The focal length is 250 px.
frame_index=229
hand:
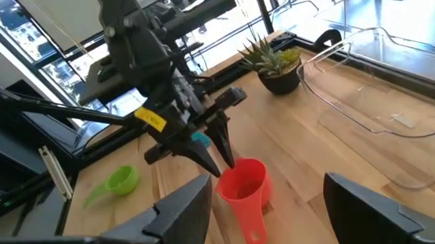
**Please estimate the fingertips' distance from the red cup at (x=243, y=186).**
The straight-line distance between the gripper tips and the red cup at (x=243, y=186) is 30.8 centimetres.

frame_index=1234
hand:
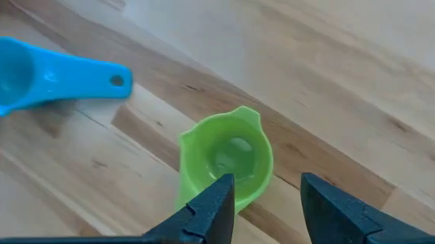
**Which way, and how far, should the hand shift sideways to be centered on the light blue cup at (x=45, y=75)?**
Taken left-right from the claw, the light blue cup at (x=45, y=75) is located 17.8 centimetres left.

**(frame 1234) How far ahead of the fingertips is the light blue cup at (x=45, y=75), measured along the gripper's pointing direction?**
Along the tool axis, the light blue cup at (x=45, y=75) sits beyond the tool tip by 11.8 centimetres.

